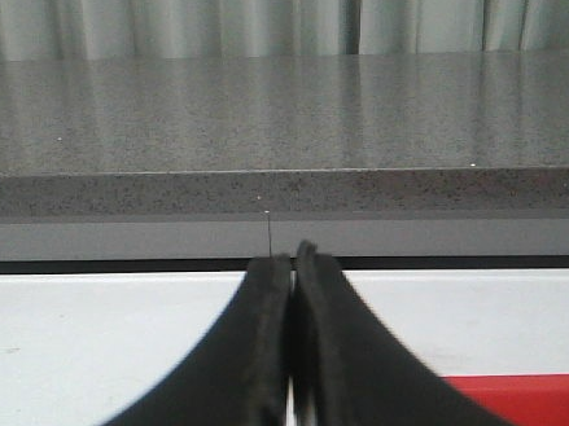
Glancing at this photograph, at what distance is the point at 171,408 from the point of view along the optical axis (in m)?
0.072

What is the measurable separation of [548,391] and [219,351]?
34.9cm

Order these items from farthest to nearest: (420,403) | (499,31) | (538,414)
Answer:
(499,31), (538,414), (420,403)

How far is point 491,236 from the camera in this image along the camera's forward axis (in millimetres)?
578

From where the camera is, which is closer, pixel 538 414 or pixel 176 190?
pixel 538 414

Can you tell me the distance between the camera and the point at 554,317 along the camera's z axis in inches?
19.88

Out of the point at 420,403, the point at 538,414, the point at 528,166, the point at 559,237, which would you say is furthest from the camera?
the point at 559,237

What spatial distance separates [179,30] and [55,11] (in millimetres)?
234

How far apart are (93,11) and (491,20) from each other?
0.684 meters

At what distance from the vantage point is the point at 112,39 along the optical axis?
3.660 ft

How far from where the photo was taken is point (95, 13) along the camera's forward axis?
3.567 feet

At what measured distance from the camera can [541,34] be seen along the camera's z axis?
1.054m

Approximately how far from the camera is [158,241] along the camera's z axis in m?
0.594

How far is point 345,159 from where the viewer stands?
1.891 ft

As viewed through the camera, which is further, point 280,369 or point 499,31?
point 499,31

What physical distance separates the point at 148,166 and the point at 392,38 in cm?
63.4

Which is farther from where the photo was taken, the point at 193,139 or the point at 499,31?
the point at 499,31

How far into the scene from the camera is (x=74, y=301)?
0.558 metres

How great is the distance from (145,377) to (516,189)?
1.101 ft

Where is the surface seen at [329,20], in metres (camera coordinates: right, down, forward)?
(0.076, -0.324, 1.041)

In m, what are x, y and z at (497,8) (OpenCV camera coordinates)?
(0.355, -0.342, 1.036)

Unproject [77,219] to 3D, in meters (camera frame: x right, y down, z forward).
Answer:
(-0.189, 0.005, 0.586)

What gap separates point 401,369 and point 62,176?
0.534m
